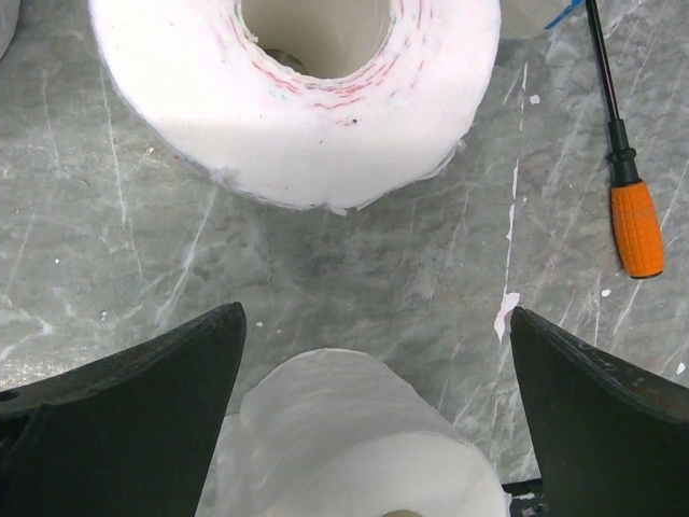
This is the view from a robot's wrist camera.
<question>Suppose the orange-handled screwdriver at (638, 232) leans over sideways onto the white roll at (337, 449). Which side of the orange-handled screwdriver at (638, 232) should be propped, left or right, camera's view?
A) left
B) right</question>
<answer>A</answer>
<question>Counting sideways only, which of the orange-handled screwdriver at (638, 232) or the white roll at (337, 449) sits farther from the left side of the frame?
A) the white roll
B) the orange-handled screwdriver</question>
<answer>B</answer>
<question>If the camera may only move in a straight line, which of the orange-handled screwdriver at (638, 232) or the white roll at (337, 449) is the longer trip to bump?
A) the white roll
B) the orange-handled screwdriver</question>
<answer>B</answer>
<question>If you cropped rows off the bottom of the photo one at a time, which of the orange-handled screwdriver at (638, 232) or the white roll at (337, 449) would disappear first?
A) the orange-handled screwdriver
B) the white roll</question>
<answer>B</answer>
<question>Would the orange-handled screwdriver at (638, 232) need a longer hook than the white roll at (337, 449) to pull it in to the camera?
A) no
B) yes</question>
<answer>B</answer>
